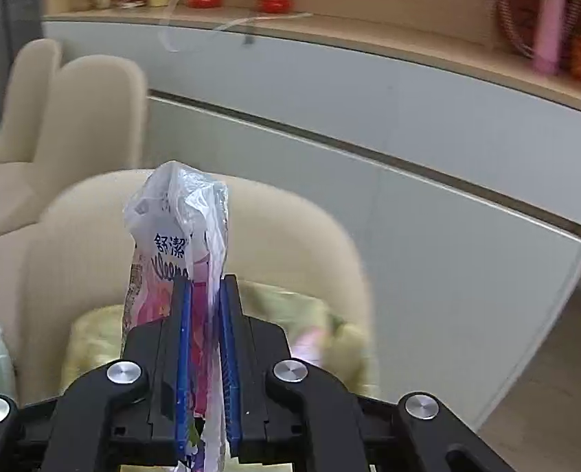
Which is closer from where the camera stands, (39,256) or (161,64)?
(39,256)

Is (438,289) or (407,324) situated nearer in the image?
(438,289)

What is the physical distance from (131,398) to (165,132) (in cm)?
107.8

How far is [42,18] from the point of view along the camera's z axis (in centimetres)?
117.8

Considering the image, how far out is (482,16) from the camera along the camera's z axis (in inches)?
30.39

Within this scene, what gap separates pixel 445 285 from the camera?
31.69 inches

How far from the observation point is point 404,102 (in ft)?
2.259

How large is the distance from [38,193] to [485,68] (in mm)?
1121

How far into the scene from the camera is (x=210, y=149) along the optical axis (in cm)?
99.4

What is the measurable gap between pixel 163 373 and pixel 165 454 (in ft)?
0.058

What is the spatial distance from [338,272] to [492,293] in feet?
1.653

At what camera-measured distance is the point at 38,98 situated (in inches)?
44.34

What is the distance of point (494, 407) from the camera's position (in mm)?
864

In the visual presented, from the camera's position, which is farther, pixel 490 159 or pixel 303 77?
pixel 303 77

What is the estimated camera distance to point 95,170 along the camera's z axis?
0.915 m

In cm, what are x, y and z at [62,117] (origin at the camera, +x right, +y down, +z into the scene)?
(-56.8, -29.4, 92.8)

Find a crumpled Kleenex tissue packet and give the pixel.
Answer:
[179,244]

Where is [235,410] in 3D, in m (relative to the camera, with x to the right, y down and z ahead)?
(-0.009, 0.032, 0.073)
